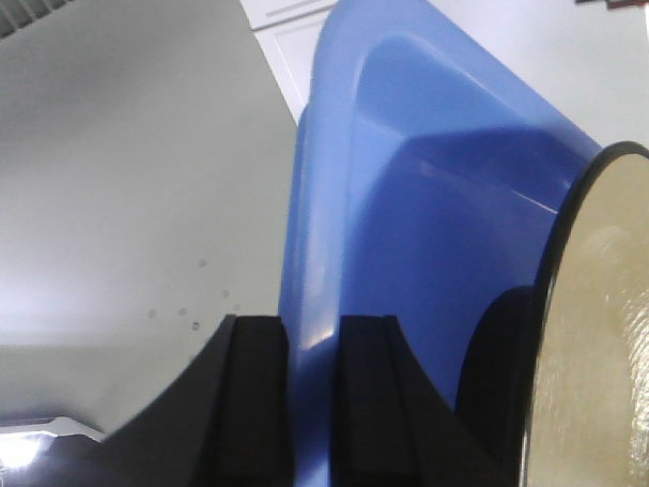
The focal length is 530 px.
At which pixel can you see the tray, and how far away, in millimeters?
[411, 199], 196 millimeters

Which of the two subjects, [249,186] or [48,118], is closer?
[48,118]

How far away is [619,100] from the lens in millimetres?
905

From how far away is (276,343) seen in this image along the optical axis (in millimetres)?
100

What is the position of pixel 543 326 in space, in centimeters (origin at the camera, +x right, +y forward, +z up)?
(5.4, 13.3, -2.0)

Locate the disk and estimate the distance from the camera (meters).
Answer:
(598, 339), 0.193 meters

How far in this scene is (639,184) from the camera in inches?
7.71

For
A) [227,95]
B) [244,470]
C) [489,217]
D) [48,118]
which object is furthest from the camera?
[227,95]

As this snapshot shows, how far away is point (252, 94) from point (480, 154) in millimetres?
1173

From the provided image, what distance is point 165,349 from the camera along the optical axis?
1254 mm

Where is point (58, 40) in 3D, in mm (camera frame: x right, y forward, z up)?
(-501, 974, 383)

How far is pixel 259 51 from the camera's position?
1277 mm

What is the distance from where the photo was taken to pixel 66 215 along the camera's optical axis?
3.355 ft

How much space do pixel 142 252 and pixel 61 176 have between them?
232 millimetres

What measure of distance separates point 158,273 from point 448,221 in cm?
106.6

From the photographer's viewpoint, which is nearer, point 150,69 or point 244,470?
point 244,470

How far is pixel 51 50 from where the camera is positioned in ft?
3.17

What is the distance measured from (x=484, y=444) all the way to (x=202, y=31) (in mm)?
1200

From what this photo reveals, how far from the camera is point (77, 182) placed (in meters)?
1.02
